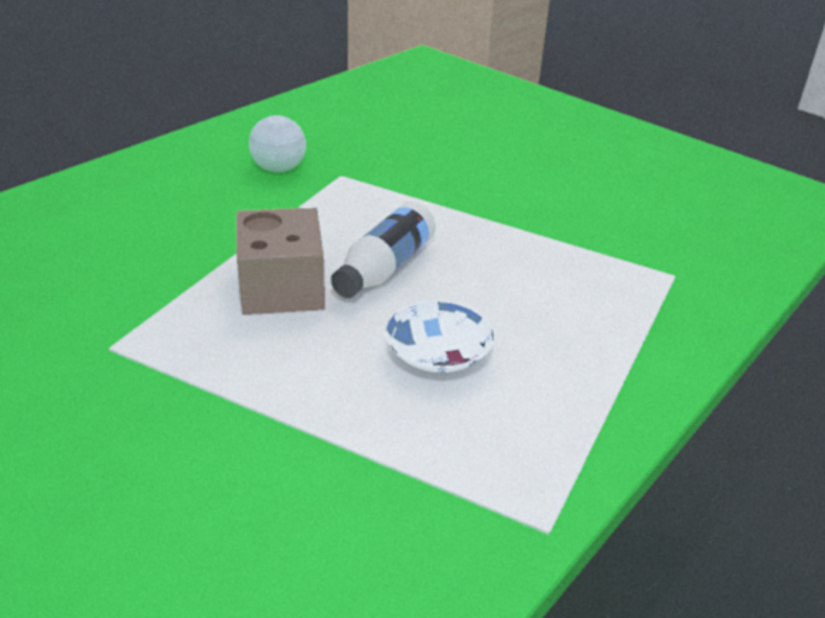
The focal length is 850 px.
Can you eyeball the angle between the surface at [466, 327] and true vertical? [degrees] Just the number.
47
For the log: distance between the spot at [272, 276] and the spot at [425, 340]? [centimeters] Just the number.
15.2
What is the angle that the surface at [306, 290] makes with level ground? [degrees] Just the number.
90
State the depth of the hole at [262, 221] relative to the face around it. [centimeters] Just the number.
0.7
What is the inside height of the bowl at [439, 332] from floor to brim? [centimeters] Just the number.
2.0
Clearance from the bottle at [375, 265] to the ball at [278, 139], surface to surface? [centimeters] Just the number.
17.3
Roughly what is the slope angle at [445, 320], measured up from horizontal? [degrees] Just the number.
42
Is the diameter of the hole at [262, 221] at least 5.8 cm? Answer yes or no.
No.
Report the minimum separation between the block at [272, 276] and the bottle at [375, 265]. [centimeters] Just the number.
0.6
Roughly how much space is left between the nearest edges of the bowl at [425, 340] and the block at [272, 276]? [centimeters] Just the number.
7.4
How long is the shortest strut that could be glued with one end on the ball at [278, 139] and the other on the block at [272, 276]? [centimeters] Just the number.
17.7
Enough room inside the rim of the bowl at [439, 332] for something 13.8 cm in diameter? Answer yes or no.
No.
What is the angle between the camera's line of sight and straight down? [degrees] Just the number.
53
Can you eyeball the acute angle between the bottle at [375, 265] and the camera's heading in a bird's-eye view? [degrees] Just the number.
28
